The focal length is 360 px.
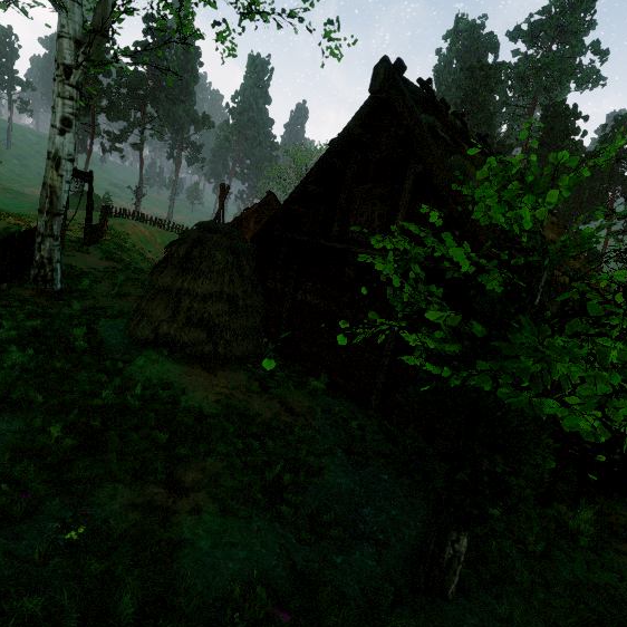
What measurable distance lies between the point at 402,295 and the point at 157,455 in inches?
181

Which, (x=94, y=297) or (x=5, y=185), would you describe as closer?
(x=94, y=297)

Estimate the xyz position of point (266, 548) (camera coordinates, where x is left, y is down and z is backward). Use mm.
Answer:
(580, 2871, -4311)

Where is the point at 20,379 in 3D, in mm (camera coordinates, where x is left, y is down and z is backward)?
(5148, 1180, -6333)

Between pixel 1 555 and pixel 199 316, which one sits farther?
pixel 199 316

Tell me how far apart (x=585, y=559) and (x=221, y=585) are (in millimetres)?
5217

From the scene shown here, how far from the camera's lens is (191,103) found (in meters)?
76.4

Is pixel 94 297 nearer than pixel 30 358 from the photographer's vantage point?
No

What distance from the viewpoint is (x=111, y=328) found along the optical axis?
913cm

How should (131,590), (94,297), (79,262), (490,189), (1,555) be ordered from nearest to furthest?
(490,189) < (131,590) < (1,555) < (94,297) < (79,262)

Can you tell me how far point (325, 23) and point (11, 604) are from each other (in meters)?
14.2

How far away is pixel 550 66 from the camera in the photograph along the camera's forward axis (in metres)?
58.3

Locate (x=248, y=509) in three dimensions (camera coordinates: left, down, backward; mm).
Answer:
(889, 2670, -4819)

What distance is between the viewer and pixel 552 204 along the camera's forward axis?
2.47 meters

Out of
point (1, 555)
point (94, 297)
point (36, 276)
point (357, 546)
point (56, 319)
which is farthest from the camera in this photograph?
point (94, 297)

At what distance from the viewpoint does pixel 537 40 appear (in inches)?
2797

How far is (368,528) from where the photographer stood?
16.6ft

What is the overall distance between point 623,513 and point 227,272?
30.2ft

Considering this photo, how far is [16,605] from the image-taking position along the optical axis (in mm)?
3040

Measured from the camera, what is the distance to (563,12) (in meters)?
62.7

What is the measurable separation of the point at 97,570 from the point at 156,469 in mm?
1810

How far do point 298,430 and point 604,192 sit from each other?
6811cm

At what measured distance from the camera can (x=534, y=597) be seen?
447 centimetres
